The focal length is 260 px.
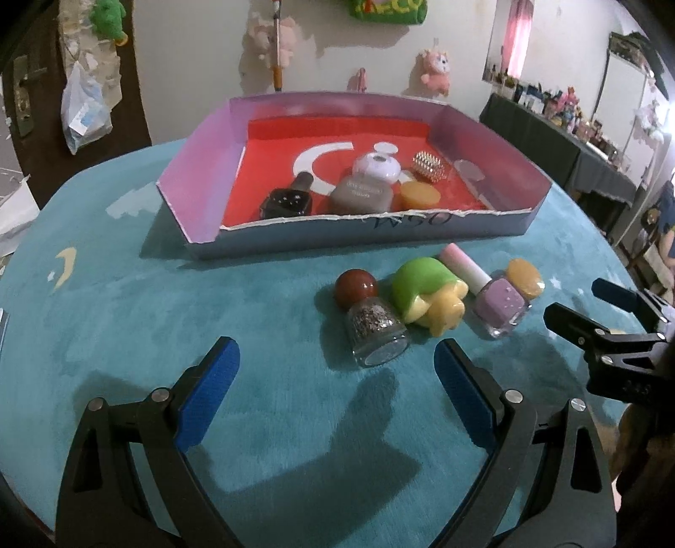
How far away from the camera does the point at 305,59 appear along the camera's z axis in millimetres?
867

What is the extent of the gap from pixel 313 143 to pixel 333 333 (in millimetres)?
256

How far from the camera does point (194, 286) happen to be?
162 millimetres

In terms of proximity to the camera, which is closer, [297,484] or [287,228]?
[297,484]

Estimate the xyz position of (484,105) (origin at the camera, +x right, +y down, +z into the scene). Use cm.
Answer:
(86.5, -95.1, 110.3)

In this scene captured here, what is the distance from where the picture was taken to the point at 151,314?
5.64 inches

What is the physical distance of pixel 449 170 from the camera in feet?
0.928

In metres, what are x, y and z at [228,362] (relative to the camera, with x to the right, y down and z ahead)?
(-0.046, 0.040, 0.100)

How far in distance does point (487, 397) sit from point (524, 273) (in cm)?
14.5

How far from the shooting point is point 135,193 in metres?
0.237

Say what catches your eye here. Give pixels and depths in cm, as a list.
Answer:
- orange disc (524, 278): 16.2 cm
- brown round cap (356, 288): 14.2 cm
- red floor (246, 185): 23.8 cm
- lilac nail polish bottle (491, 295): 14.8 cm

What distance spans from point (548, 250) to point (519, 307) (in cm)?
13.4

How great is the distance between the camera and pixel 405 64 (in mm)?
929

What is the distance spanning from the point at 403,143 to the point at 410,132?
0.028 meters

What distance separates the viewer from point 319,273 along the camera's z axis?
17.4cm

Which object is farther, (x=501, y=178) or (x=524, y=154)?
(x=524, y=154)

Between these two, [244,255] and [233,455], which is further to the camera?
[244,255]

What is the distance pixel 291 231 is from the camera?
0.158 m
